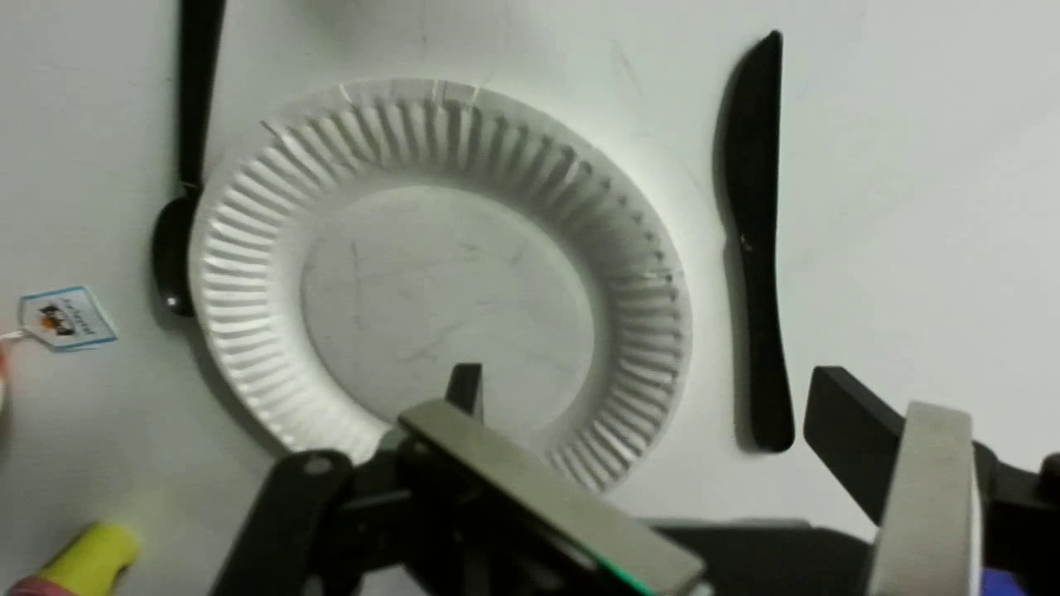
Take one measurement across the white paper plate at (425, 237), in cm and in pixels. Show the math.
True size ~ 21.3 cm
Edge pixels: (190, 248), (686, 304)
Size in pixels = sqrt((686 - 190)**2 + (304 - 248)**2) = 499 px
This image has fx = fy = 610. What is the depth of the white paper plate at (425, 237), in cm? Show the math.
Depth = focal length * true size / size in pixels = 610 * 21.3 / 499 = 26.0 cm
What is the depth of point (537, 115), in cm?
22.0
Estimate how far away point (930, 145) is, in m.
0.218
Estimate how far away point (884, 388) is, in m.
0.270
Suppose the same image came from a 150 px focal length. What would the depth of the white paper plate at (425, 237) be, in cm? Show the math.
Depth = focal length * true size / size in pixels = 150 * 21.3 / 499 = 6.4 cm
